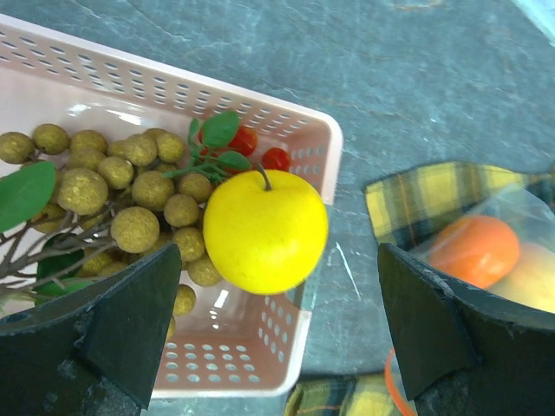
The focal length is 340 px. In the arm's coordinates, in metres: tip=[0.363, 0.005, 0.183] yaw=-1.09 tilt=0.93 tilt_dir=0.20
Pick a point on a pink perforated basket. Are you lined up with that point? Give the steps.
Pink perforated basket: at (239, 342)
Where the gripper would land if lowered straight down: (253, 242)
Offset right in the image ≈ 0.017 m, ignoring height (the point only appears left of the landing spot because of the viewpoint)
Offset up in the image ≈ -0.103 m
Image right, in the arm's axes = (cos(yaw), sin(yaw)) = (cos(-1.09), sin(-1.09)) = (0.462, -0.887)
Image up, in the arm's axes = (-sin(yaw), cos(yaw)) = (0.887, 0.462)
Move = offset right * image right + offset up * image up = 0.017 * (0.462, -0.887) + (-0.103) * (0.887, 0.462) = (-0.084, -0.063) m
Goal = tip + move = (0.363, 0.005) + (-0.084, -0.063) = (0.279, -0.058) m
Distance to move = sqrt((-0.084)^2 + (-0.063)^2) = 0.105 m
Lined up (within 0.02 m)? 0.105 >= 0.02, so no
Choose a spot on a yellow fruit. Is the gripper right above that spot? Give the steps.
Yellow fruit: at (264, 236)
Where the gripper would land if lowered straight down: (253, 242)
Offset right in the image ≈ 0.005 m
Offset up in the image ≈ 0.003 m
Image right, in the arm's axes = (cos(yaw), sin(yaw)) = (cos(-1.09), sin(-1.09)) = (0.462, -0.887)
Image up, in the arm's axes = (-sin(yaw), cos(yaw)) = (0.887, 0.462)
Move = offset right * image right + offset up * image up = 0.005 * (0.462, -0.887) + 0.003 * (0.887, 0.462) = (0.005, -0.003) m
Goal = tip + move = (0.363, 0.005) + (0.005, -0.003) = (0.368, 0.002) m
Distance to move = sqrt(0.005^2 + (-0.003)^2) = 0.006 m
Lined up (within 0.02 m)? 0.006 < 0.02, so yes
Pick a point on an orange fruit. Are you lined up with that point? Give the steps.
Orange fruit: at (477, 249)
Where the gripper would land if lowered straight down: (253, 242)
Offset right in the image ≈ 0.234 m
Offset up in the image ≈ -0.024 m
Image right, in the arm's axes = (cos(yaw), sin(yaw)) = (cos(-1.09), sin(-1.09)) = (0.462, -0.887)
Image up, in the arm's axes = (-sin(yaw), cos(yaw)) = (0.887, 0.462)
Move = offset right * image right + offset up * image up = 0.234 * (0.462, -0.887) + (-0.024) * (0.887, 0.462) = (0.087, -0.219) m
Goal = tip + move = (0.363, 0.005) + (0.087, -0.219) = (0.450, -0.214) m
Distance to move = sqrt(0.087^2 + (-0.219)^2) = 0.236 m
Lined up (within 0.02 m)? 0.236 >= 0.02, so no
